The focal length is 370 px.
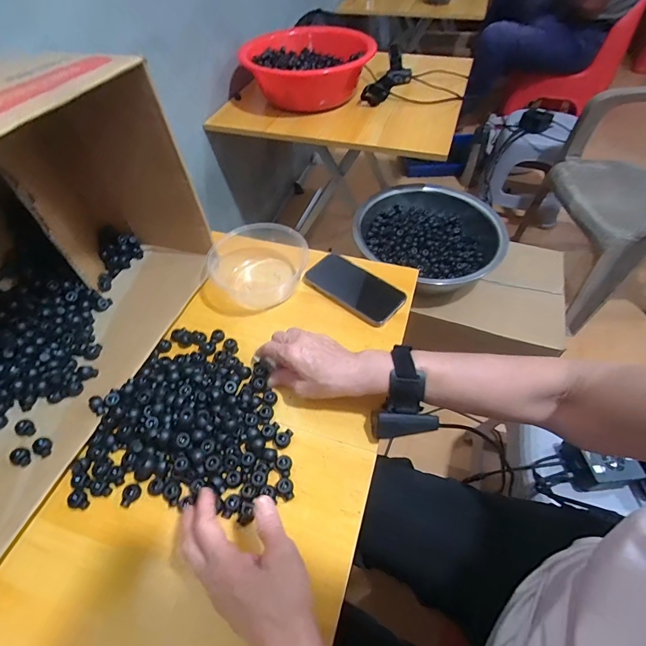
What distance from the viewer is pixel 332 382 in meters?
0.399

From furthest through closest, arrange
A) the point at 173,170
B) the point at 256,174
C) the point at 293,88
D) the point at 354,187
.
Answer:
1. the point at 256,174
2. the point at 354,187
3. the point at 293,88
4. the point at 173,170

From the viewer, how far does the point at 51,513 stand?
381 mm

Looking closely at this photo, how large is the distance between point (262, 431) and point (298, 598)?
18.2cm

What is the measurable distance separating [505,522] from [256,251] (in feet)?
1.657

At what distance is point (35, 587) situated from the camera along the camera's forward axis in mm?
348

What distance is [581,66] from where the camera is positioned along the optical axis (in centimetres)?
142.1

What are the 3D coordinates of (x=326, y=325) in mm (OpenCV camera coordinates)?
(5, 4, 526)

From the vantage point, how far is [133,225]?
0.580 meters

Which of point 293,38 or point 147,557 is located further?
point 293,38

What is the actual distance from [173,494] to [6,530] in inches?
6.23

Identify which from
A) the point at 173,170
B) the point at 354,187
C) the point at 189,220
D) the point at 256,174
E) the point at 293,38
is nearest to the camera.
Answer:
the point at 173,170

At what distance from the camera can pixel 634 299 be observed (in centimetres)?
121.8

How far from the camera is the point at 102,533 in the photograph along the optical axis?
0.372 meters

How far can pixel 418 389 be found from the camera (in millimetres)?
384

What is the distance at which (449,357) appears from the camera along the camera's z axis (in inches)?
15.52

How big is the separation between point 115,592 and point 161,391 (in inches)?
7.58

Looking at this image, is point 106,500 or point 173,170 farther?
point 173,170

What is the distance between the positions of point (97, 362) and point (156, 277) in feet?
0.519

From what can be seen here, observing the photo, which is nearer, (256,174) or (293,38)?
(293,38)

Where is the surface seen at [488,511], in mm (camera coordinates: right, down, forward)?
(189, 216, 426)

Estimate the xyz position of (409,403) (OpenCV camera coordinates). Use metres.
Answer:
(0.092, 0.086, 0.396)

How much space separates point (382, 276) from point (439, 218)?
42.5cm
